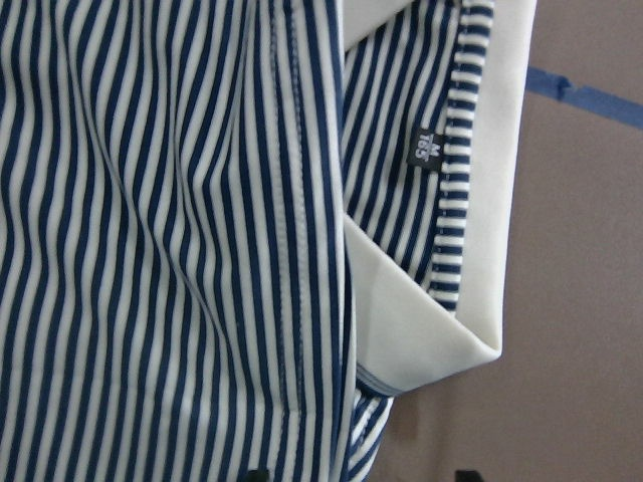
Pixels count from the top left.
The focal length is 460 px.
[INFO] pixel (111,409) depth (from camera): 6.1in
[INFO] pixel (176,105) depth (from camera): 6.1in
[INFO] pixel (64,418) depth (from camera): 6.0in
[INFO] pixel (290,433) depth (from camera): 6.4in
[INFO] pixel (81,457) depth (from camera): 6.0in
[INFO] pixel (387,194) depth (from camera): 6.9in
